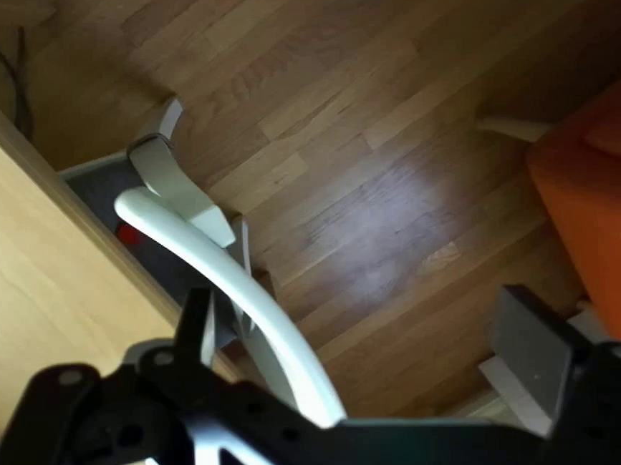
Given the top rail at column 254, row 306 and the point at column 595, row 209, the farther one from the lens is the point at column 595, row 209.
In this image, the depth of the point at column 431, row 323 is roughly 1544 millimetres.
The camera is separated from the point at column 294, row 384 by 451 millimetres.
